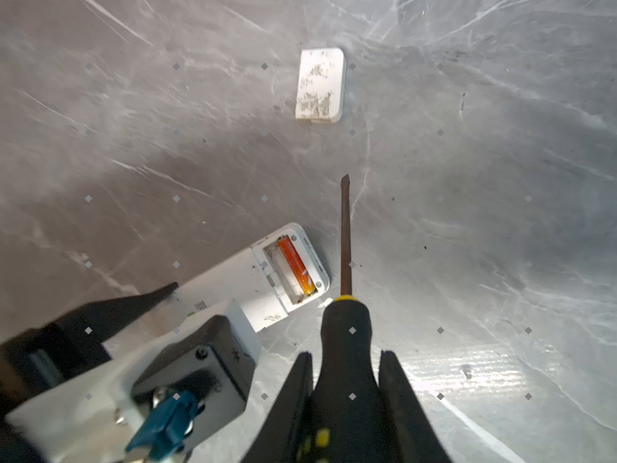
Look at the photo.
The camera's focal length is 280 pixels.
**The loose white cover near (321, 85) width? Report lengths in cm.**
My estimate is 3.8cm.

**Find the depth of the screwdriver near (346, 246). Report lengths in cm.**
13.5cm or so.

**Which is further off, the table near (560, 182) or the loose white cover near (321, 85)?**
Farther: the loose white cover

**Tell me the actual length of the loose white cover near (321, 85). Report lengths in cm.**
Looks like 5.8cm.

